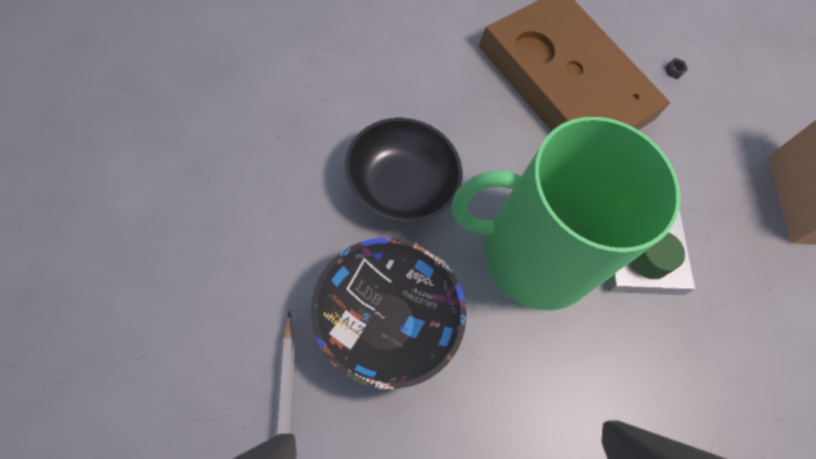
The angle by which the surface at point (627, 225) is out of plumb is 0 deg.
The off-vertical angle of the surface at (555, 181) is 0 deg.
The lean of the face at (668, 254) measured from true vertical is 90 deg.
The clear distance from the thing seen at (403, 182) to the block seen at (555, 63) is 94 millimeters.
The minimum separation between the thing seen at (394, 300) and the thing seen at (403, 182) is 17 millimeters.
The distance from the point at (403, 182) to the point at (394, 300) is 94 millimeters.
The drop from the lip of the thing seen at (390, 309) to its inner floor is 29 millimeters.
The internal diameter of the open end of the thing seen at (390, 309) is 95 millimeters.
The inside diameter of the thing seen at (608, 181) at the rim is 85 millimeters.
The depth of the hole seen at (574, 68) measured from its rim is 4 millimeters.
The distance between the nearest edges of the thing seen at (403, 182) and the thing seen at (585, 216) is 14 millimeters.
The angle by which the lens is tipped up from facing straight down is 25 deg.
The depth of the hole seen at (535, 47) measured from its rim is 8 millimeters.
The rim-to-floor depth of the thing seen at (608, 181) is 114 millimeters.
